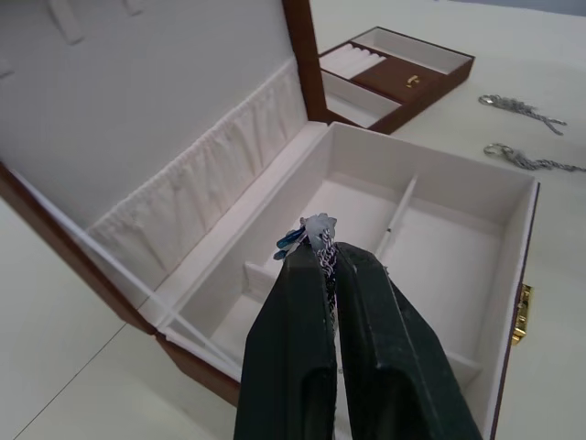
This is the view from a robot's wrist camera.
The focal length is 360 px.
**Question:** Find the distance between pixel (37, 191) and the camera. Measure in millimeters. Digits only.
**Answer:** 154

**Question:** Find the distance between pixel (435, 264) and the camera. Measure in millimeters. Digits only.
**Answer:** 268

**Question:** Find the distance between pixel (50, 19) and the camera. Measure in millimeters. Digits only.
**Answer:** 145

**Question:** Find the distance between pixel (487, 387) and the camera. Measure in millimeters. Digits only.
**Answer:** 169

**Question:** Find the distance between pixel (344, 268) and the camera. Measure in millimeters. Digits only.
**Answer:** 82

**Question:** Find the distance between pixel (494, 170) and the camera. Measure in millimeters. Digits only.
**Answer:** 262

